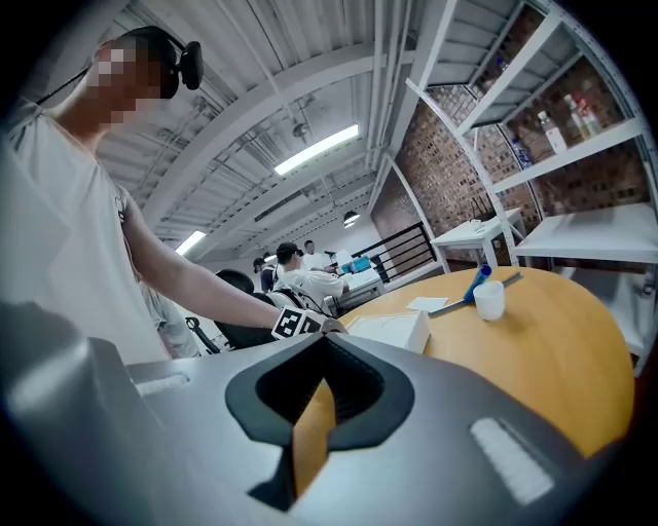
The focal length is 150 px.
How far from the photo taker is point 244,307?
0.306 m

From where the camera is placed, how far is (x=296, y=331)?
265mm

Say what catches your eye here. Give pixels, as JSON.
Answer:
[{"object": "white cup", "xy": [489, 299]}]

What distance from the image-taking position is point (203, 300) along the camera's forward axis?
26.0cm

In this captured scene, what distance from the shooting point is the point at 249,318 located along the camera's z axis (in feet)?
1.013

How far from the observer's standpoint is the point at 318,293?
1299 millimetres
